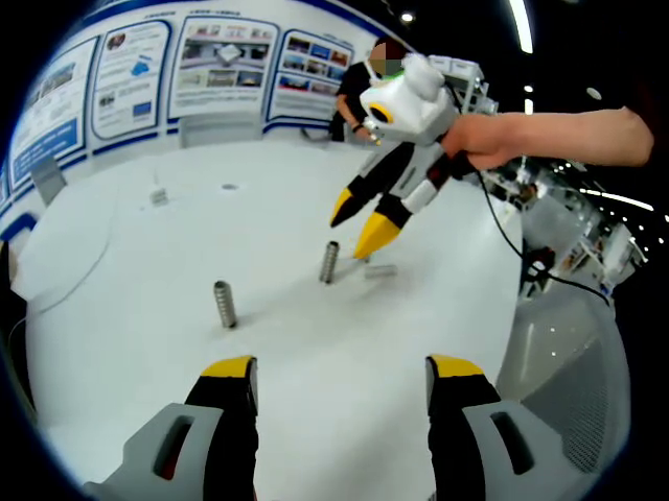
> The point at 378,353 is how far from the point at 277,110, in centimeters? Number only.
243.2
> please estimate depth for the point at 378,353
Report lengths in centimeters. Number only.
20.8
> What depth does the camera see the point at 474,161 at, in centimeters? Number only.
19.6
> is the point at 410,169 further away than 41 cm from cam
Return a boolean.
False
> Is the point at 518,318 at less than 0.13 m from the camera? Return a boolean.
False
